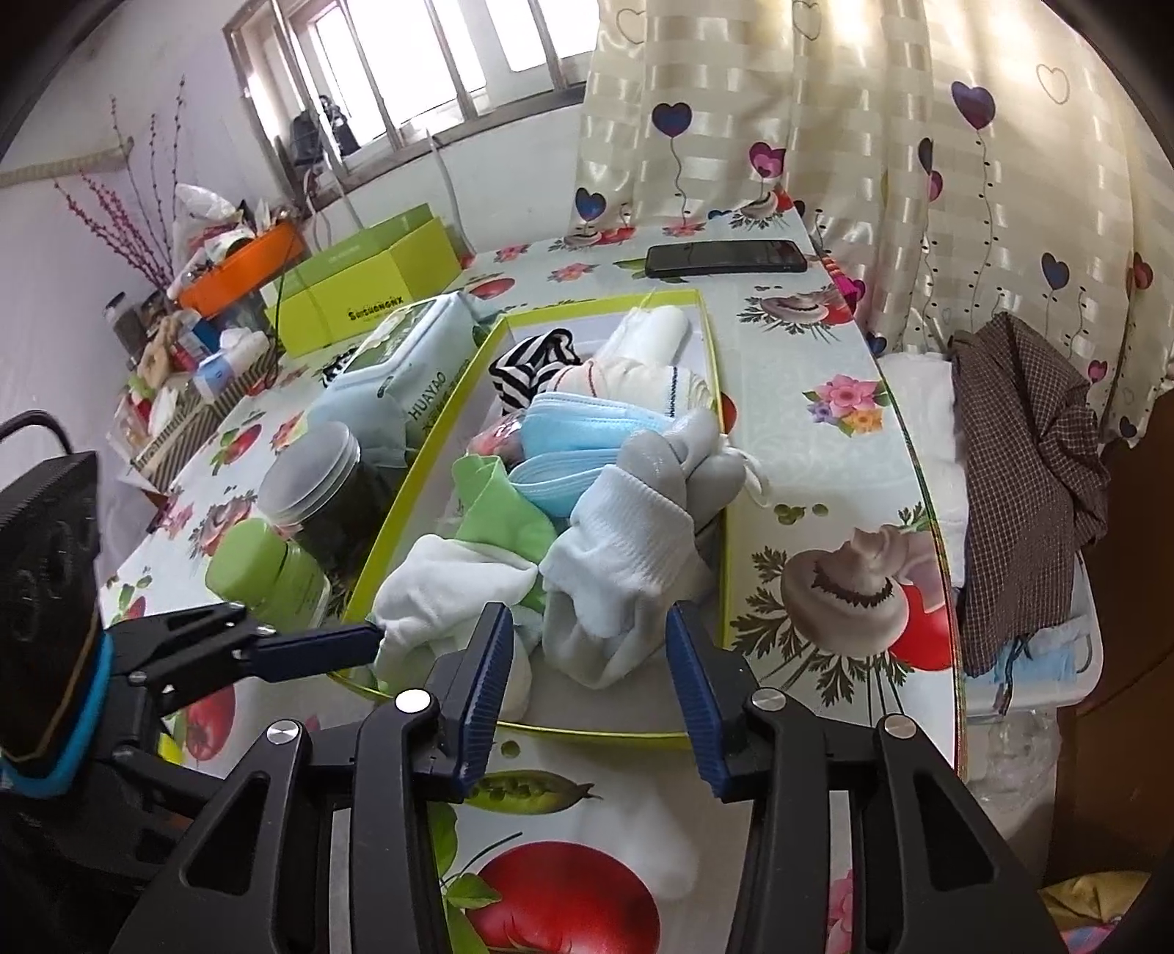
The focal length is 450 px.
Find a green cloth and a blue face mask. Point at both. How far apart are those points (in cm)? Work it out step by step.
Green cloth: pixel (499, 518), depth ≈ 17.9 cm
Blue face mask: pixel (560, 422), depth ≈ 19.6 cm
Gap across the image ≈ 4.8 cm
Depth gap = 19.6 - 17.9 = 1.7 cm
Straight-line distance = √(gap across the image² + depth gap²) = √(4.8² + 1.7²) = 5.1 cm
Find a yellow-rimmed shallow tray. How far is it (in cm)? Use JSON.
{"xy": [637, 710], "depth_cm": 15.1}
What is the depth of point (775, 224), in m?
0.42
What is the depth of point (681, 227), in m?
0.50
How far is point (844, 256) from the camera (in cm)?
45.3
